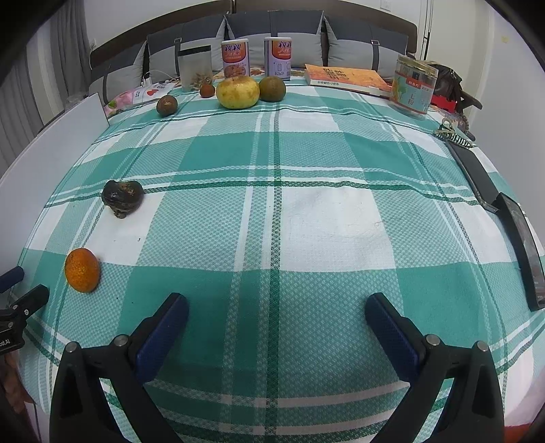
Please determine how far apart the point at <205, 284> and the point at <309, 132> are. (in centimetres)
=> ~20.1 cm.
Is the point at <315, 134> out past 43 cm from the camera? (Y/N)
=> N.
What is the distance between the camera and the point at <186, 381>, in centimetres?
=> ~8.2 cm.
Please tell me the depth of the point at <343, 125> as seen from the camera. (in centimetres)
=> ~24.1 cm.
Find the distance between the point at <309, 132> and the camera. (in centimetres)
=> ~22.4 cm.
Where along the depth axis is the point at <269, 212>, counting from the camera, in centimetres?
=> ~15.0 cm.
